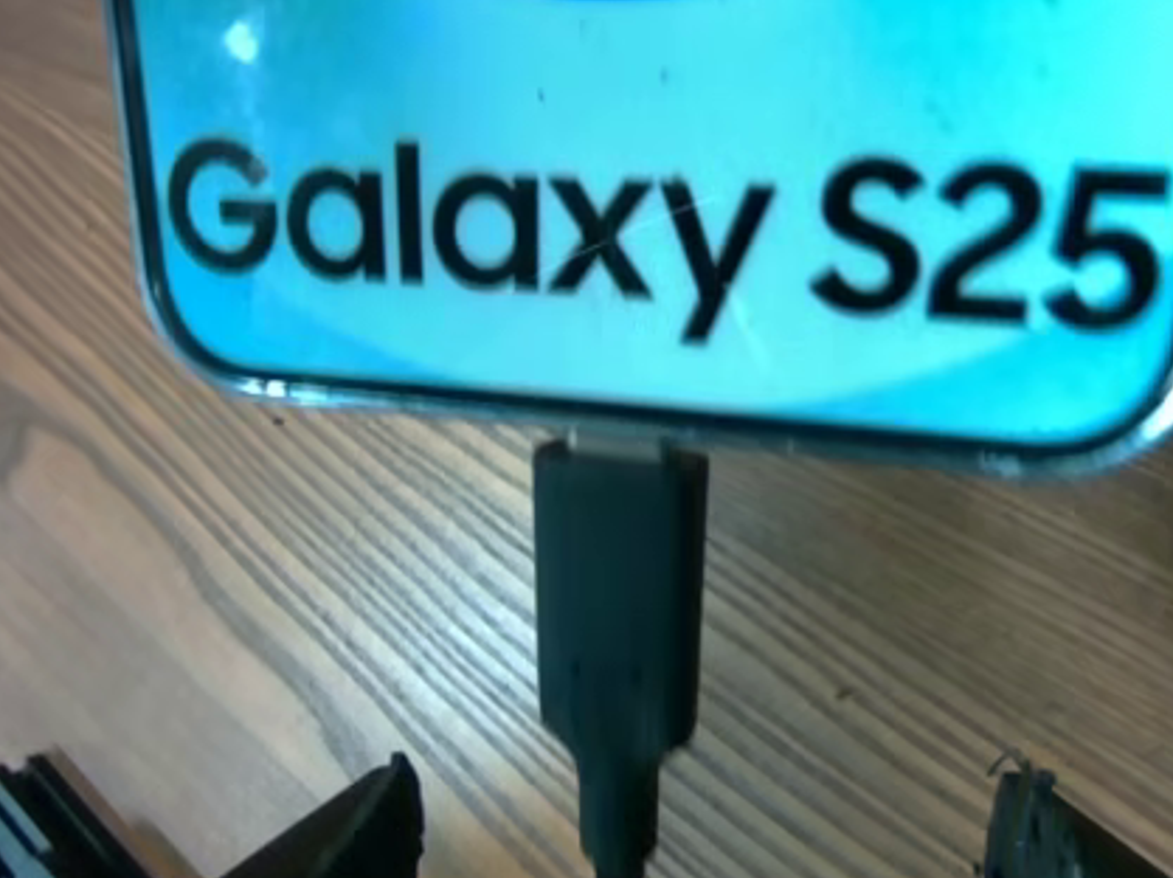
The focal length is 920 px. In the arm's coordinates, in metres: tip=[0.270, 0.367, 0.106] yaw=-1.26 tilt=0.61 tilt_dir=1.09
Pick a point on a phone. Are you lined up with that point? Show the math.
Phone: at (800, 212)
Where the gripper would land if lowered straight down: (939, 637)
Gap right in the picture ≈ 0.023 m (measured in the arm's xy plane; from this camera angle, the point appears left of the landing spot)
Gap up in the picture ≈ 0.050 m
Picture right, in the arm's axes = (cos(yaw), sin(yaw)) = (cos(-1.26), sin(-1.26)) = (0.306, -0.952)
Picture up, in the arm's axes = (-sin(yaw), cos(yaw)) = (0.952, 0.306)
Move = gap right × picture right + gap up × picture up = 0.023 × (0.306, -0.952) + 0.050 × (0.952, 0.306) = (0.055, -0.007) m
Target = tip + move = (0.270, 0.367) + (0.055, -0.007) = (0.325, 0.360) m
Distance to move = √(0.055² + (-0.007)²) = 0.055 m
Lined up (within 0.02 m)? 0.055 ≥ 0.02, so no
